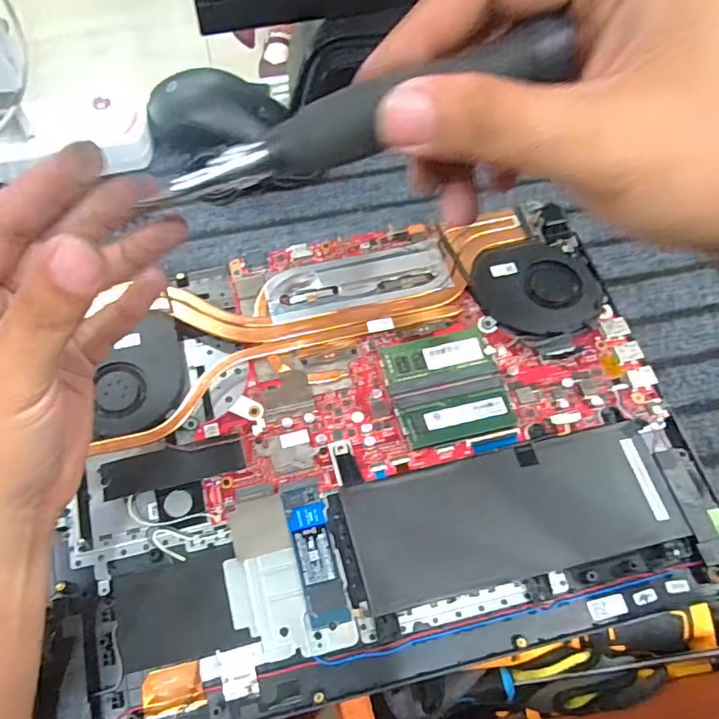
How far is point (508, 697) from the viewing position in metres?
0.370

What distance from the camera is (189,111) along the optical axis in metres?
0.423

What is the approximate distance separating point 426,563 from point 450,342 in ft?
0.473

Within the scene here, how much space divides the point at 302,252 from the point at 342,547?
209mm

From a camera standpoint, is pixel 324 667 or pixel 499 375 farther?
pixel 499 375

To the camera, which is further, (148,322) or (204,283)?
(204,283)

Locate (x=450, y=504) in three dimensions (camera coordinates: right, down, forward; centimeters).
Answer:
(5.1, 8.5, 29.6)

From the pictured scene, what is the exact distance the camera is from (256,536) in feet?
0.922

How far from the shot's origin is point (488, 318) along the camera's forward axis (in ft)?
1.214

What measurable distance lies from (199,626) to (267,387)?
14.7 cm

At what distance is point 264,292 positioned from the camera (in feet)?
1.187

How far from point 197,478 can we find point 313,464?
7.0cm

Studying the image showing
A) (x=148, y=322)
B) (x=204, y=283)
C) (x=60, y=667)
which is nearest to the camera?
(x=60, y=667)

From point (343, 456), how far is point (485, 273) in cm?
16.7

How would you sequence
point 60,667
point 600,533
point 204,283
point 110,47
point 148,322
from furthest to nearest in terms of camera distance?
point 110,47 → point 204,283 → point 148,322 → point 600,533 → point 60,667

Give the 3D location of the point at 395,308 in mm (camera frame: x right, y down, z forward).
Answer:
(22, -31, 363)

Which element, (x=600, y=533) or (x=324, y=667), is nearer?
(x=324, y=667)

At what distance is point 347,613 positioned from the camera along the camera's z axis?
0.266m

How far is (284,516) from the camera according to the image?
287 mm

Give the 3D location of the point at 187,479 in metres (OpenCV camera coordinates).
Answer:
(-0.103, 0.072, 0.294)

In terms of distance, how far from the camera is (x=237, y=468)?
301mm

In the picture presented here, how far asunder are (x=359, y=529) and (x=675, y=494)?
0.186 meters

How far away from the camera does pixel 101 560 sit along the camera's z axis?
271 millimetres
